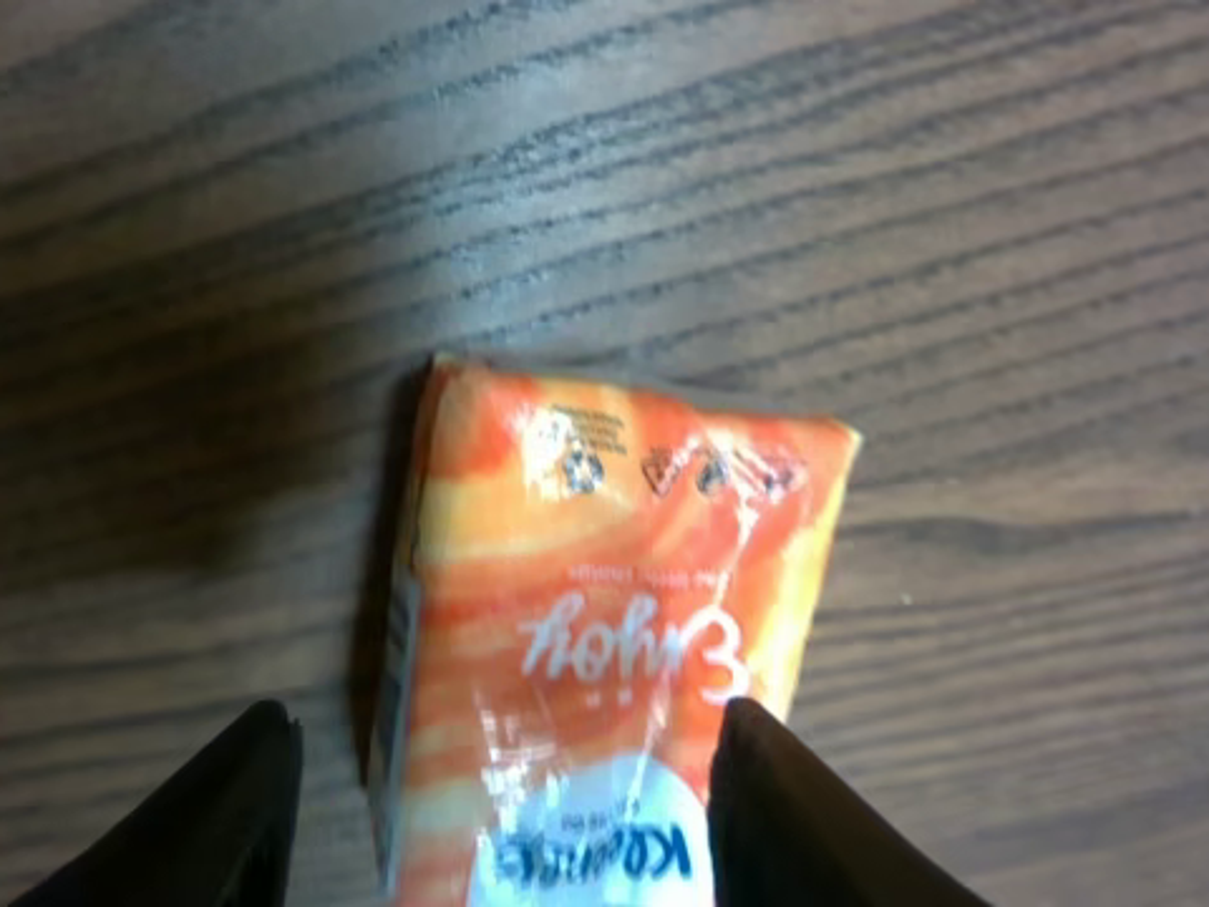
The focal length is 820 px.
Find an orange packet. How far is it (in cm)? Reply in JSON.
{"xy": [623, 512], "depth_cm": 9.8}
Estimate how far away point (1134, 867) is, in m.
0.166
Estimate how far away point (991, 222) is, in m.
0.127
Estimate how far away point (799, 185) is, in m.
0.121
